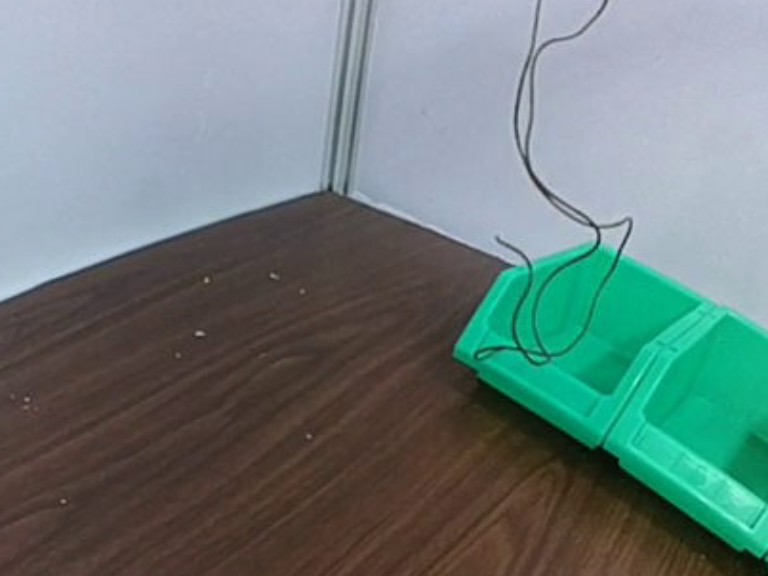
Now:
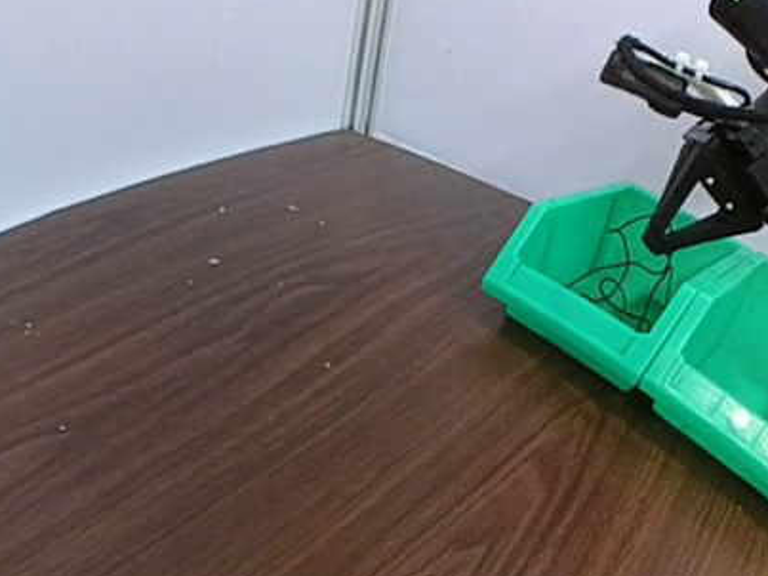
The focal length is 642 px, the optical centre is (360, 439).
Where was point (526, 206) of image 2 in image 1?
[497, 270]
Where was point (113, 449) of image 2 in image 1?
[111, 521]
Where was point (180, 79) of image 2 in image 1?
[164, 149]
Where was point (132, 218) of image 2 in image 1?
[121, 289]
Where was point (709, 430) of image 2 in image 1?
[671, 484]
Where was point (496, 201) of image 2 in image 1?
[469, 261]
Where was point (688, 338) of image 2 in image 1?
[650, 397]
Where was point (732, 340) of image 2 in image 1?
[699, 390]
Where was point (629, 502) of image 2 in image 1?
[594, 557]
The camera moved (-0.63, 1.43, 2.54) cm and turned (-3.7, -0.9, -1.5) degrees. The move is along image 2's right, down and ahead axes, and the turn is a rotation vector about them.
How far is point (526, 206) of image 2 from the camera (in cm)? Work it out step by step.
Same point in image 1: (497, 270)
Lens distortion: too large to triangulate
Estimated depth ≈ 58.2 cm
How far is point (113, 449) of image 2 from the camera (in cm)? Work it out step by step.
Same point in image 1: (111, 521)
Lens distortion: too large to triangulate
Estimated depth ≈ 29.5 cm
